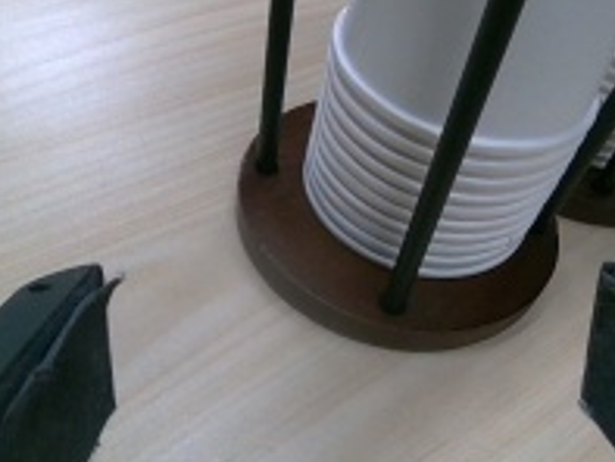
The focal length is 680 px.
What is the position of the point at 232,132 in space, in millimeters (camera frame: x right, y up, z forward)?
(-28, 36, 254)

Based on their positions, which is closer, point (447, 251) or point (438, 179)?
point (438, 179)

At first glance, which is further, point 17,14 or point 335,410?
point 17,14

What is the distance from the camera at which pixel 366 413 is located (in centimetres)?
18.4

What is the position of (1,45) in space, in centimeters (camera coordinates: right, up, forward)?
(-12.2, 7.4, 26.8)

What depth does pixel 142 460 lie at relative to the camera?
16.5cm

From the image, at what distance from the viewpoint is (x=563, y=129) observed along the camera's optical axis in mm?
176

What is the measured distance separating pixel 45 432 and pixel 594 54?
0.146m

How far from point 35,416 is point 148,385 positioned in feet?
0.360

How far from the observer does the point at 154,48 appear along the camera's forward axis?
11.11 inches

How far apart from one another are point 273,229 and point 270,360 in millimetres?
41

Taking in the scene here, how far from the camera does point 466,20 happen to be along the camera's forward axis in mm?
153

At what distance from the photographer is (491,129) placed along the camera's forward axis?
0.167 meters

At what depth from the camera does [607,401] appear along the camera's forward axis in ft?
0.315

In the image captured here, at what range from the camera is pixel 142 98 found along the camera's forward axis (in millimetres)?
259

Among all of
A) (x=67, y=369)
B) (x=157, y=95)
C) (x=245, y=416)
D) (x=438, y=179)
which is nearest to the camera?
(x=67, y=369)

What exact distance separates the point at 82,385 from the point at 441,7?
11.3 centimetres

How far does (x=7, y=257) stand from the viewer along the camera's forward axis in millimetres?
199

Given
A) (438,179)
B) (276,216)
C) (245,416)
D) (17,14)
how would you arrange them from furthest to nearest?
(17,14) → (276,216) → (245,416) → (438,179)

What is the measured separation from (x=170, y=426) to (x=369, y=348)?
62mm

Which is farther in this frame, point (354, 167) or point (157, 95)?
point (157, 95)

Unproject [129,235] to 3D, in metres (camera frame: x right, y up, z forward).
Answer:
(-0.056, -0.002, 0.212)
